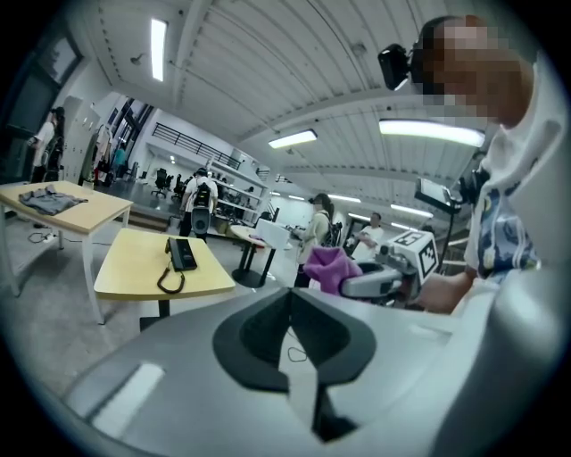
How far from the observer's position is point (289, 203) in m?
5.918

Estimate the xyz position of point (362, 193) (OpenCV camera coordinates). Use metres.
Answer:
(2.597, -1.006, 4.206)

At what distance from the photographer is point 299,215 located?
5613 mm

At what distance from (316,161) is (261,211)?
2278 mm

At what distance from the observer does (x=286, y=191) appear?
5.538 m

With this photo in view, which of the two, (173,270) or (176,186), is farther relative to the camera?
(176,186)

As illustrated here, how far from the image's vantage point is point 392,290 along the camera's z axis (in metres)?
0.163

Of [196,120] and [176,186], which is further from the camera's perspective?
[176,186]

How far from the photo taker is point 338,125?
1.885 metres

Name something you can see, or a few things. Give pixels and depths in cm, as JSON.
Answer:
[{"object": "cloth", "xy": [328, 268], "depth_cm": 17.9}, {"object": "telephone", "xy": [183, 253], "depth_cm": 58.5}]

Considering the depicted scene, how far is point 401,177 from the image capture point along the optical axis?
88.53 inches

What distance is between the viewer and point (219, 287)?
21.91 inches

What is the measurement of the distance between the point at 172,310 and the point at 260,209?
12.054 ft

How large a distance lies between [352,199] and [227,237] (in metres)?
4.112

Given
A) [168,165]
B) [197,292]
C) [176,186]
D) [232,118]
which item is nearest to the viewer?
[197,292]

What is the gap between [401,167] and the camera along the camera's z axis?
2.122 meters

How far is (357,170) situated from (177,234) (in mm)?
4465

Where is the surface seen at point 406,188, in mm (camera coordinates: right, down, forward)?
(3019, -854, 2692)
